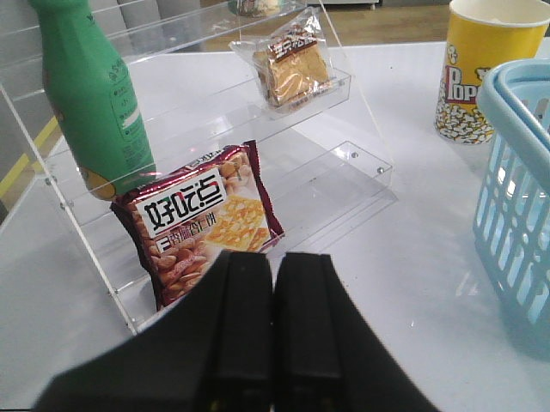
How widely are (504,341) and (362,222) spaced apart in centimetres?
18.3

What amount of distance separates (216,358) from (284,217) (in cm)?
43.3

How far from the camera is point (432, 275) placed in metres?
0.43

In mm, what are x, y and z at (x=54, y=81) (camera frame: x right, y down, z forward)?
(-166, -79, 318)

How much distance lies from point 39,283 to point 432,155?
508 millimetres

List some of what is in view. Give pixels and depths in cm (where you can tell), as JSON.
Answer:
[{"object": "bread", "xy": [294, 69], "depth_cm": 46.9}, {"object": "white table", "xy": [412, 257], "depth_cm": 45.3}, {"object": "basket", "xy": [516, 215], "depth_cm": 35.4}, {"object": "yellow popcorn cup", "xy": [485, 69]}, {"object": "clear acrylic rack", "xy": [344, 159]}, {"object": "green bottle", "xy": [91, 95], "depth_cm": 32.4}]

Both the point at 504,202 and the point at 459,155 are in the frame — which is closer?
the point at 504,202

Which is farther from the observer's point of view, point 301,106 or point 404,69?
point 404,69

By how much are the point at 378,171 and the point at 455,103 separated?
148mm

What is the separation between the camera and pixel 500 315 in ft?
1.30

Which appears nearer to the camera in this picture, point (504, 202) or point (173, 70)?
point (504, 202)

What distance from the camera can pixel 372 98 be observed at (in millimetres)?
713

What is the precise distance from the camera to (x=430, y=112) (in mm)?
672

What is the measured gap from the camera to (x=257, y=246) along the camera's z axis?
17.29 inches

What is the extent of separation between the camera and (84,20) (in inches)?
12.04

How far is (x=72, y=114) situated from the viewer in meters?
0.33

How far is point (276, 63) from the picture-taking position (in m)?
0.45

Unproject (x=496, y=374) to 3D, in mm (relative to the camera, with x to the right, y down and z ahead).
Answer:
(184, 157, 355)
